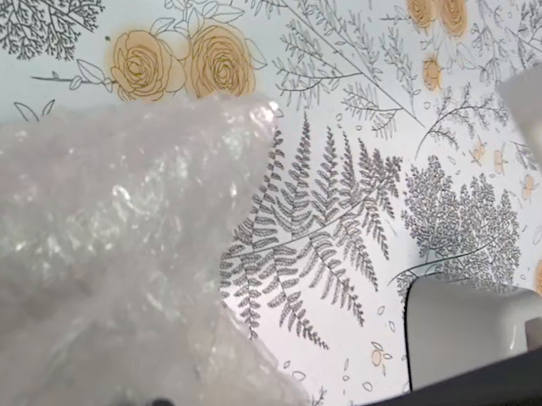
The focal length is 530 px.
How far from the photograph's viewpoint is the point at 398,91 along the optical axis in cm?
32.5

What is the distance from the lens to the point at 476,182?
39.0 cm

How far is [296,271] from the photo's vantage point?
10.07 inches

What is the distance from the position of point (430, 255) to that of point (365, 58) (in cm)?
11.4

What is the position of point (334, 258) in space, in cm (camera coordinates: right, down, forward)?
(2.7, 2.3, 27.7)

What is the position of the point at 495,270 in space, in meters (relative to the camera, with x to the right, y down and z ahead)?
(0.137, 0.037, 0.402)

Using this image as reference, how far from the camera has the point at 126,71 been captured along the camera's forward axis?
0.615 feet

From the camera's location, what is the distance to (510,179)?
0.428 meters

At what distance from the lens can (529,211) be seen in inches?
17.61

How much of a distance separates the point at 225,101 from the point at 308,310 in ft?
0.324

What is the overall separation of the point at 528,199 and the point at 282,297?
0.269 metres

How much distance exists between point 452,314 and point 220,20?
18.7 cm

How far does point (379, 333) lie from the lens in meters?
0.303

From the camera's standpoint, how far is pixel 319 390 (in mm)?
268

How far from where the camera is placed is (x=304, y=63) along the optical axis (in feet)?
0.866

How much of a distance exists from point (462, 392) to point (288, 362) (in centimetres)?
11.2

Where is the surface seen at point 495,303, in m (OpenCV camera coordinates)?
(0.102, 0.043, 0.303)
